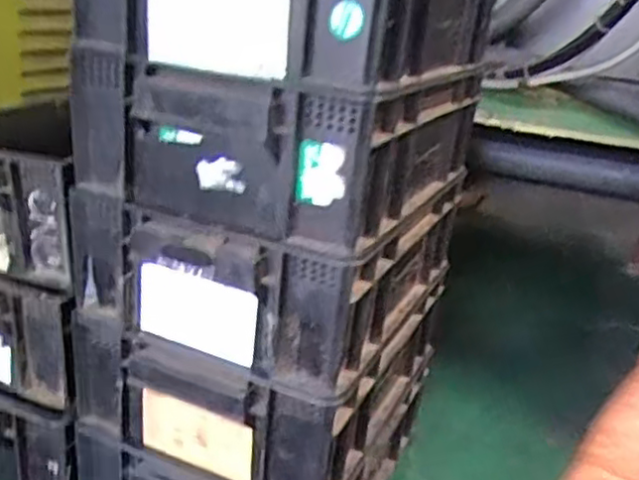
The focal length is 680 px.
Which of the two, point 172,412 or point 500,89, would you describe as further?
point 500,89

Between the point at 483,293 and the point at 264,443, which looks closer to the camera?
the point at 264,443

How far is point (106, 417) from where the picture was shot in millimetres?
599

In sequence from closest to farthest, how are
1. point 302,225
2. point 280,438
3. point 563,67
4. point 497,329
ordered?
point 302,225 → point 280,438 → point 563,67 → point 497,329

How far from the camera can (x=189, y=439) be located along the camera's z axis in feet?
1.85

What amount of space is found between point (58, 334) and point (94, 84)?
22.6cm

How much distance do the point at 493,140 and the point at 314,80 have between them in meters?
1.43

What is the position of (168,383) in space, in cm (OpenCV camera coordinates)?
(-11.8, 11.2, 53.2)

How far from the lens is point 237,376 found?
510mm

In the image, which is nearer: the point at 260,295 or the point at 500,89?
the point at 260,295

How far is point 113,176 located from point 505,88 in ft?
4.08

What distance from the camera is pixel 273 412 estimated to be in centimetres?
51.5

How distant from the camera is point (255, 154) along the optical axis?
1.481ft

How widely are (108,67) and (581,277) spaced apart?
1.33 m

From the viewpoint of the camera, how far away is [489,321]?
5.087 ft

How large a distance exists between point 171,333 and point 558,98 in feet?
4.52

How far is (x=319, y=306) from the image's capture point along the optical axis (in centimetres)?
47.4

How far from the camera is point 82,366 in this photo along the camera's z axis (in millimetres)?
593

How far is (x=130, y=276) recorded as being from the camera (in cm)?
52.8

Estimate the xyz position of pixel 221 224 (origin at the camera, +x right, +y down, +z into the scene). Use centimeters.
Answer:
(-7.0, -1.1, 48.6)

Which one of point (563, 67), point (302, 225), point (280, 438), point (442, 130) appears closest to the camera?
point (302, 225)

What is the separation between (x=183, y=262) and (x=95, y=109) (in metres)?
0.13

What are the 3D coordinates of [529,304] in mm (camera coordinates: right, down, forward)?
(477, 148, 1553)
